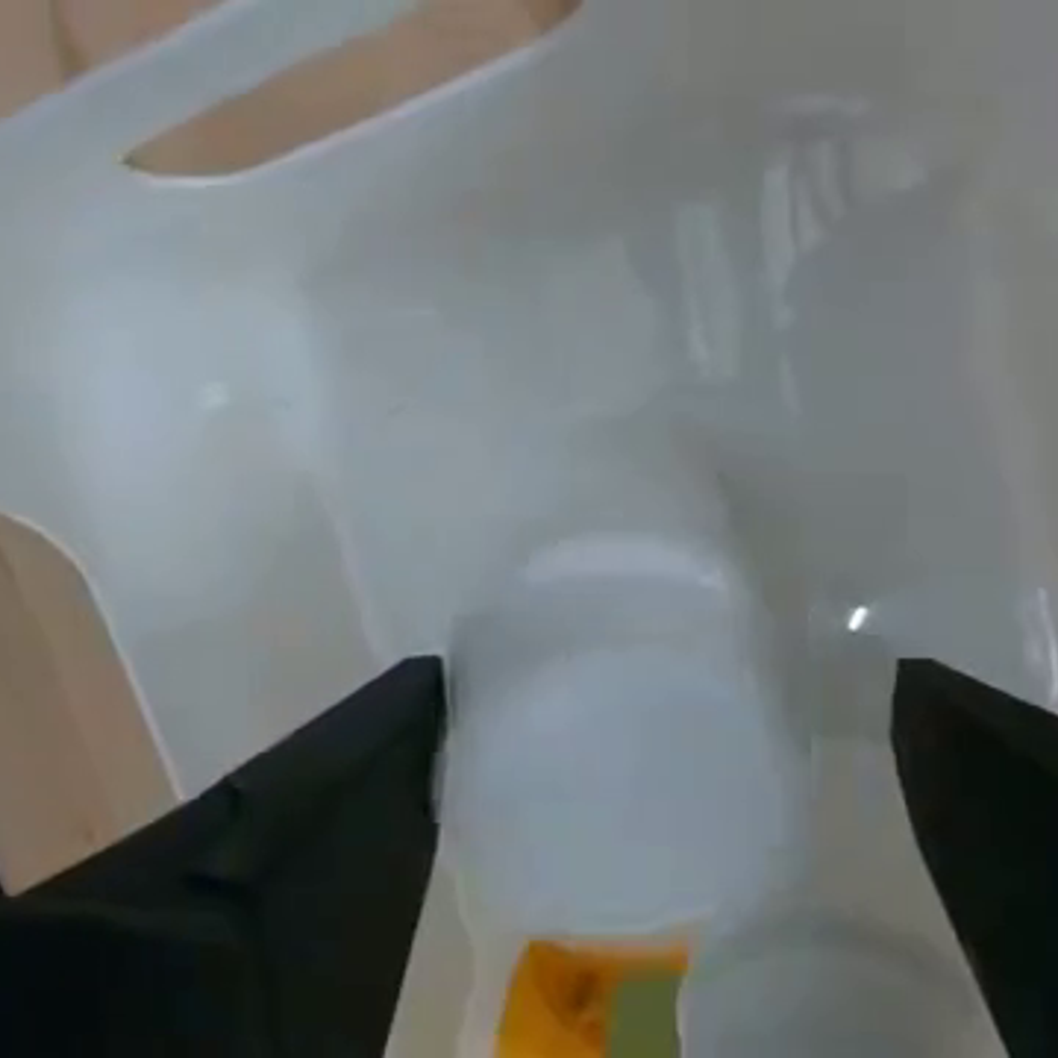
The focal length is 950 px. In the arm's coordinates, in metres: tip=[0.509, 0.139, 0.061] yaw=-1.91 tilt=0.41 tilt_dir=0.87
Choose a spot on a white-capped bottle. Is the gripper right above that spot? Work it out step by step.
White-capped bottle: pixel (621, 747)
Going straight down, the gripper lands at: (683, 693)
Offset right in the picture ≈ -0.003 m
Offset up in the picture ≈ -0.002 m
Picture right, in the arm's axes = (cos(yaw), sin(yaw)) = (cos(-1.91), sin(-1.91)) = (-0.333, -0.943)
Picture up, in the arm's axes = (-sin(yaw), cos(yaw)) = (0.943, -0.333)
Move = offset right · picture right + offset up · picture up = -0.003 · (-0.333, -0.943) + (-0.002) · (0.943, -0.333) = (-0.001, 0.003) m
Target = tip + move = (0.509, 0.139) + (-0.001, 0.003) = (0.508, 0.142) m
Length of the move = √((-0.001)² + 0.003²) = 0.003 m
Lined up (within 0.02 m)? 0.003 < 0.02, so yes
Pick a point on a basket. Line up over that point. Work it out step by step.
Basket: pixel (166, 351)
Going straight down, the gripper lands at: (683, 693)
Offset right in the picture ≈ -0.127 m
Offset up in the picture ≈ 0.036 m
Picture right, in the arm's axes = (cos(yaw), sin(yaw)) = (cos(-1.91), sin(-1.91)) = (-0.333, -0.943)
Picture up, in the arm's axes = (-sin(yaw), cos(yaw)) = (0.943, -0.333)
Move = offset right · picture right + offset up · picture up = -0.127 · (-0.333, -0.943) + 0.036 · (0.943, -0.333) = (0.076, 0.108) m
Target = tip + move = (0.509, 0.139) + (0.076, 0.108) = (0.585, 0.247) m
Length of the move = √(0.076² + 0.108²) = 0.132 m
Lined up before the move (within 0.02 m)? 0.132 ≥ 0.02, so no
